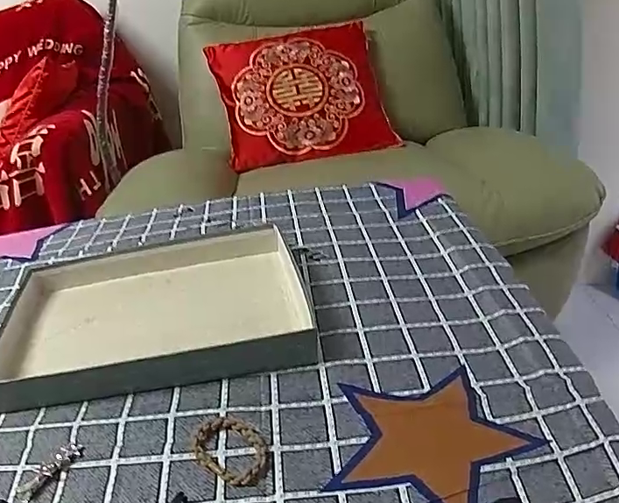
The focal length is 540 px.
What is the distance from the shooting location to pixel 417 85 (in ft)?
4.45

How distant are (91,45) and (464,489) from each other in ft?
5.54

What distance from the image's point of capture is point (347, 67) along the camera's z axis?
1254 millimetres

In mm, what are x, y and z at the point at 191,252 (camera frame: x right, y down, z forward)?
(-127, 0, 573)

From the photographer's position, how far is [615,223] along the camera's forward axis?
4.583 feet

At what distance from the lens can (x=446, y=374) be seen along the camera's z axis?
0.40m

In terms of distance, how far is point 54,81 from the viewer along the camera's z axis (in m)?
1.20

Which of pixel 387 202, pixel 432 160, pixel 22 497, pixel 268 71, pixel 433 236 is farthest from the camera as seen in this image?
pixel 268 71

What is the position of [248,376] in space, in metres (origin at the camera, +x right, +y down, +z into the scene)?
(-0.048, 0.097, 0.410)

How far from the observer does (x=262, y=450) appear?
0.33m

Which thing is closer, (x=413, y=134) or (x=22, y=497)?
(x=22, y=497)

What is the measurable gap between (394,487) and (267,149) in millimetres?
982

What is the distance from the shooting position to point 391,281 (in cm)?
52.8

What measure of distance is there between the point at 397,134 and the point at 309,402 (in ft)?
3.49

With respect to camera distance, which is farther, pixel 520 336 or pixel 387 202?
pixel 387 202

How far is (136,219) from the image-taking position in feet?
2.36

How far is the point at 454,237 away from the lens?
1.960ft

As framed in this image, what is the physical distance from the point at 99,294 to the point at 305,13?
3.588ft

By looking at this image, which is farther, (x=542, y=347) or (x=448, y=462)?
(x=542, y=347)

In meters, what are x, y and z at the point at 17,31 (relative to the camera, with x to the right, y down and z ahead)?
(-0.904, -0.765, 1.470)

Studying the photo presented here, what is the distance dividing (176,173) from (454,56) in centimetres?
90.8

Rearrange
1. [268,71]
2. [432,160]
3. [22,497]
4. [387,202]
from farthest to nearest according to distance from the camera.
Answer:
[268,71] > [432,160] > [387,202] > [22,497]

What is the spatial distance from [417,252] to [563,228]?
0.48 m
